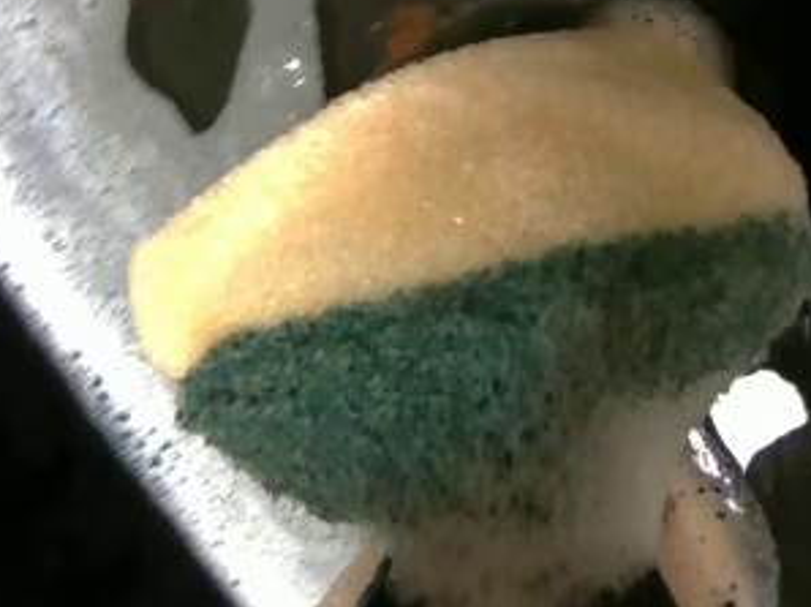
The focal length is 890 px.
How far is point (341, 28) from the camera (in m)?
0.094
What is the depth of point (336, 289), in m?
0.071
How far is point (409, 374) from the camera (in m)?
0.070
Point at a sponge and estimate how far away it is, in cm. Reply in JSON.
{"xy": [458, 303], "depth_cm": 7.0}
